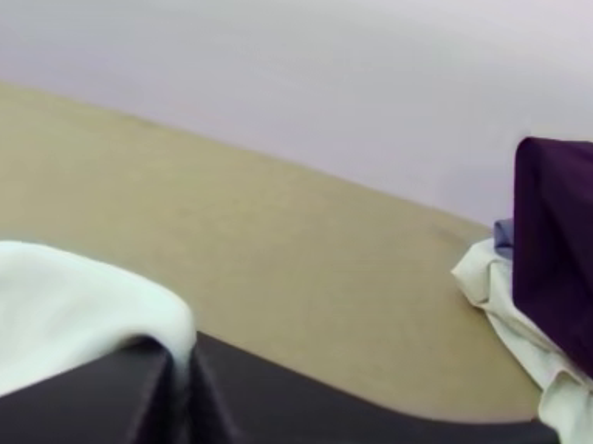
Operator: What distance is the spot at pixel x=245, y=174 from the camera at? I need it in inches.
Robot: 17.6 inches.
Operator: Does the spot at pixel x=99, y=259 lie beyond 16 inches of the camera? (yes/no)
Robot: No.
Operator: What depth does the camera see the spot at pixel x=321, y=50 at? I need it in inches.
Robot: 20.3 inches.
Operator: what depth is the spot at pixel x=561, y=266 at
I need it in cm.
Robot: 27.8 centimetres.
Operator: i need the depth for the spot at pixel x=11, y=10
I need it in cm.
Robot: 56.1 centimetres.
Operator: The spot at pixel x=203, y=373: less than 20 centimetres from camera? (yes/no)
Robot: Yes.
